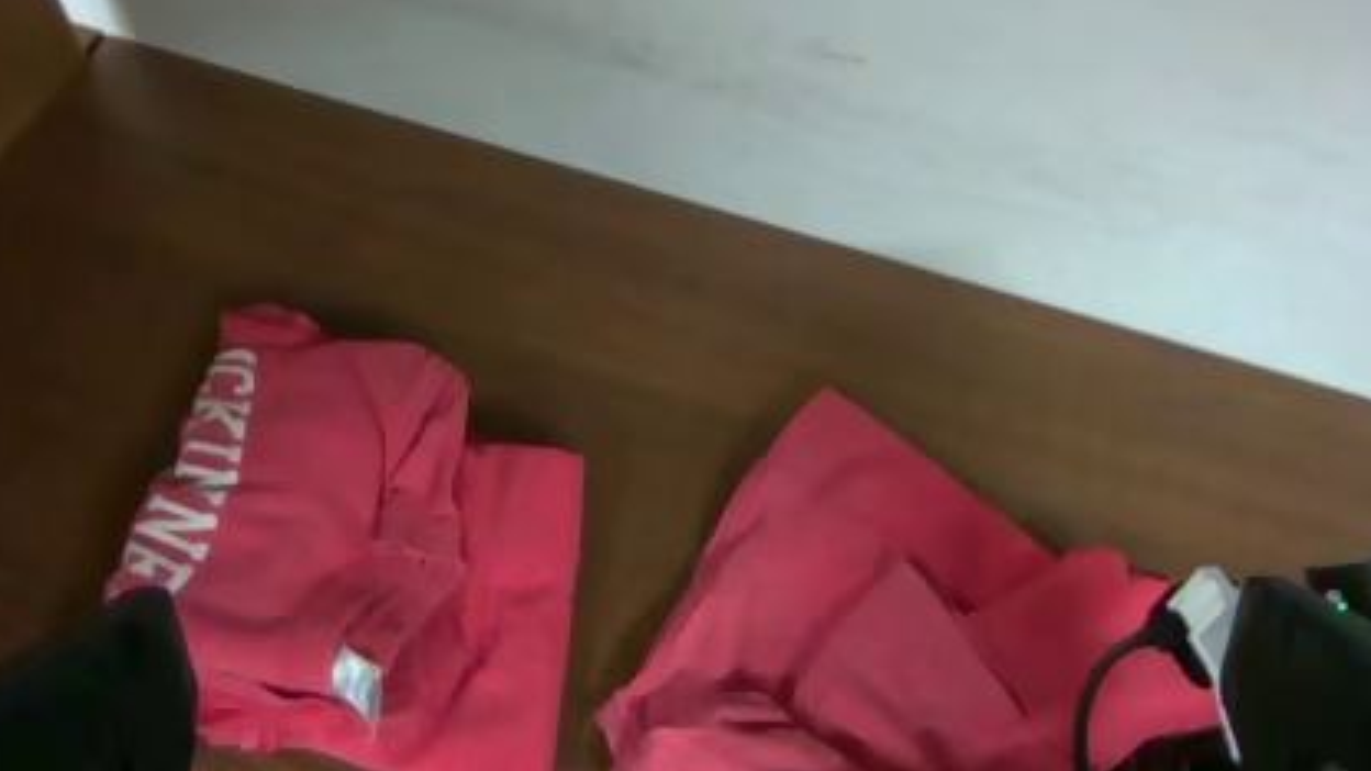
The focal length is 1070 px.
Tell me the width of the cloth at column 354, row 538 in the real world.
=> It measures about 22.0 centimeters.
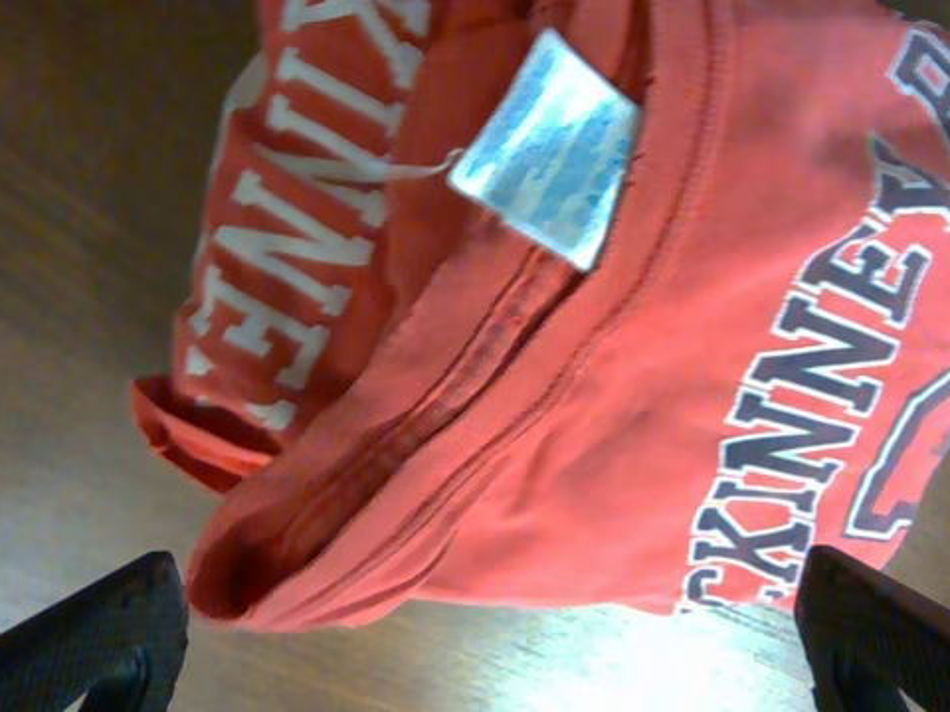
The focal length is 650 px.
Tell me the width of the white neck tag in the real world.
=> It measures about 2.8 centimeters.
